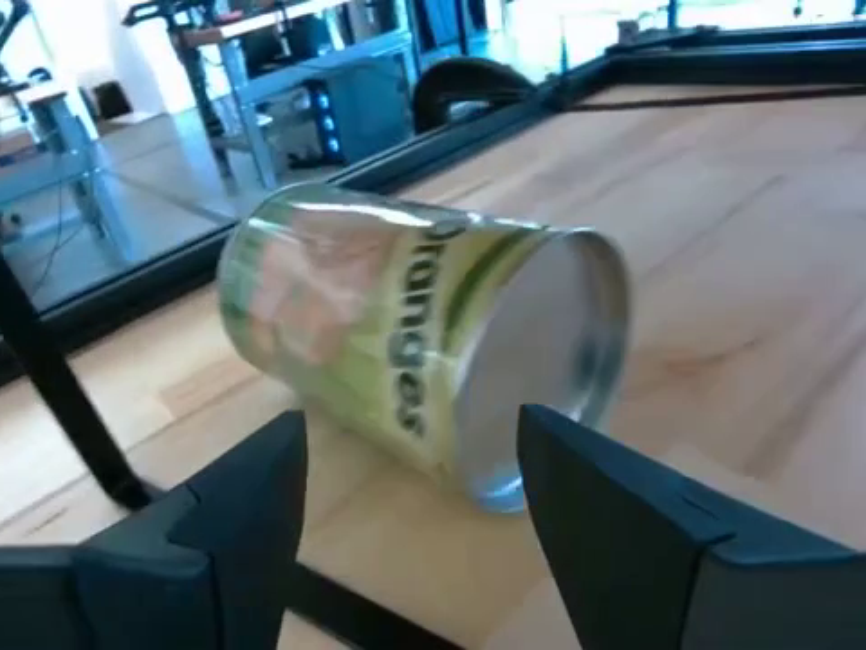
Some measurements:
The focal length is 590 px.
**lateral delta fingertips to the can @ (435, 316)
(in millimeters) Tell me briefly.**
Something like 7 mm right.

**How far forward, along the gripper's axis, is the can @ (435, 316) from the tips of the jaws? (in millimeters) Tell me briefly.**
Approx. 20 mm.

